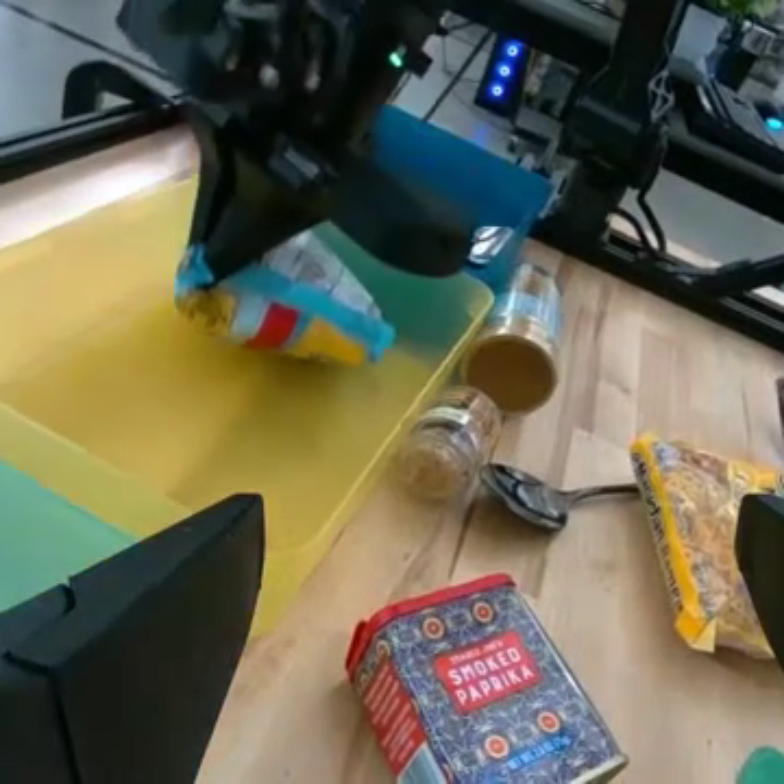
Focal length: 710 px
If the snack packet at (284, 312) stays put, must the gripper move to the right to align with it?
Answer:
No.
With this view, which vertical direction should the gripper go to avoid bumping into the smoked paprika tin at (480, 680)?
Answer:
Up.
Moving the gripper 10 centimetres ahead, are its fingertips carried past the snack packet at (284, 312)?
Answer:
No.
Please say whether the snack packet at (284, 312) appears left or right of the smoked paprika tin at (480, 680) in the photo.
Answer:
Left.
To get the smoked paprika tin at (480, 680) onto the snack packet at (284, 312), is the required image direction down or up?
Answer:
Up.
